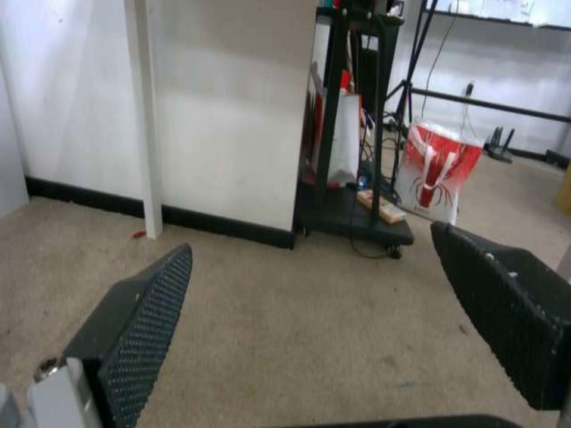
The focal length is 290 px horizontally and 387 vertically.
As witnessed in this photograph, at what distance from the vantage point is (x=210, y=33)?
2.518 feet

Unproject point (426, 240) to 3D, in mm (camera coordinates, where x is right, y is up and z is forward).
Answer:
(554, -63, 1143)

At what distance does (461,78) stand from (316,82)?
7.270 feet

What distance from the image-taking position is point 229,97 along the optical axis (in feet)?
2.681

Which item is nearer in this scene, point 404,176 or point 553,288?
point 553,288

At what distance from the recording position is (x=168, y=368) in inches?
22.56

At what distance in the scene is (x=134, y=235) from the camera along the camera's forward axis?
2.930ft

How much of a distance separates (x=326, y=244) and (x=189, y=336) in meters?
0.524

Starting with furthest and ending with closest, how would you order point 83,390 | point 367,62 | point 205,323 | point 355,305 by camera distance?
point 367,62, point 355,305, point 205,323, point 83,390

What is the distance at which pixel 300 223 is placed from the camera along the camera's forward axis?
3.257 feet

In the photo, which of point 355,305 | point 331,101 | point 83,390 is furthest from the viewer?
point 331,101

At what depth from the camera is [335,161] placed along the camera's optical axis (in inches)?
41.44

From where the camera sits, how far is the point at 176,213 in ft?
3.104

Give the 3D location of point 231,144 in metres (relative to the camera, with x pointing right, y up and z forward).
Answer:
(-0.161, 0.165, 0.862)

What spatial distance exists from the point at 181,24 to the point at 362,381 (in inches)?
31.32

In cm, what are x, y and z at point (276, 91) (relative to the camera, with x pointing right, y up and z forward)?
(-2.5, 26.3, 80.1)

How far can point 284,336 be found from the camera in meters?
0.676

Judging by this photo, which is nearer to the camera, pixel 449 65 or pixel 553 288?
pixel 553 288

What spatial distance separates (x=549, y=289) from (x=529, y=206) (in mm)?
2100

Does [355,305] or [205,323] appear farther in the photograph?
[355,305]

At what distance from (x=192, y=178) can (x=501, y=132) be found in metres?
2.895

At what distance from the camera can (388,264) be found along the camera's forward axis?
0.970 m

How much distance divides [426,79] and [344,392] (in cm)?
264.8
